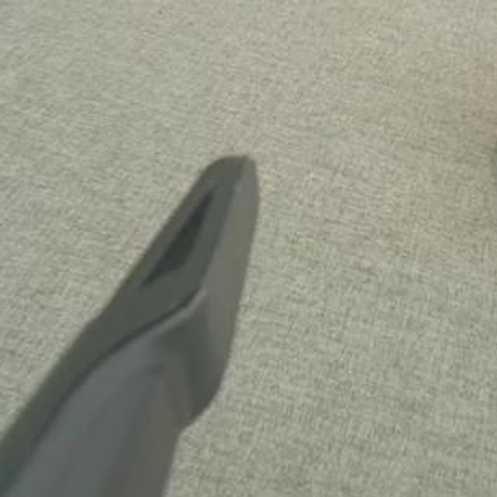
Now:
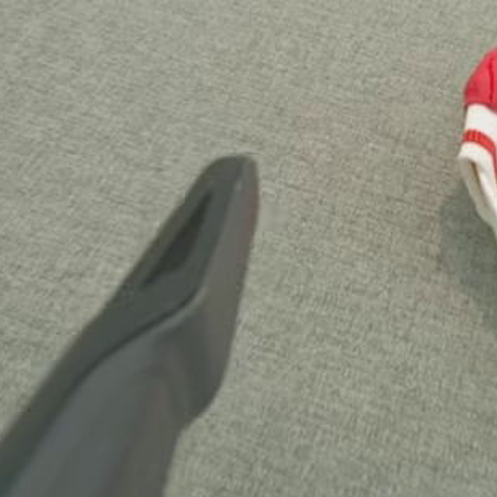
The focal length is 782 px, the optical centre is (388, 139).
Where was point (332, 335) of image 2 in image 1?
[273, 338]
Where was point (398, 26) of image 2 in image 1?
[339, 71]
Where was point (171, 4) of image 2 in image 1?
[133, 55]
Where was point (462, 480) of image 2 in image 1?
[384, 457]
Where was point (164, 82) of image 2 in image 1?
[127, 125]
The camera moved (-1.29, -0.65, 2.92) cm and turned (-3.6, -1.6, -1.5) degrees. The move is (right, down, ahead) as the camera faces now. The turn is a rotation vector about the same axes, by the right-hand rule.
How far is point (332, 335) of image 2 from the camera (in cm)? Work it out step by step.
Match in image 1: (273, 338)
Lens distortion: small
Corrected for the turn = (273, 338) rotated by (3.6, 1.6, 1.5) degrees = (292, 283)
Disparity in y = 283 - 335 = -52 px
Pixels from centre = 283 - 139 = 144 px
Depth = (focal length * move down - pixels from centre * move ahead) / disparity = (782 * (-0.65) - 144 * 2.92) / (-52) = (-508.3 - 420.48) / (-52) = -928.78 / (-52) = 17.9 cm
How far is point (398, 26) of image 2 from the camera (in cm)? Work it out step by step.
Match in image 1: (339, 71)
Lens distortion: small
Corrected for the turn = (339, 71) rotated by (3.6, 1.6, 1.5) degrees = (363, 20)
Disparity in x = 363 - 398 = -35 px
Pixels from centre = 363 - 388 = -25 px
Depth = (focal length * move right - pixels from centre * move ahead) / disparity = (782 * (-1.29) - (-25) * 2.92) / (-35) = (-1008.78 - (-73)) / (-35) = -935.78 / (-35) = 26.7 cm
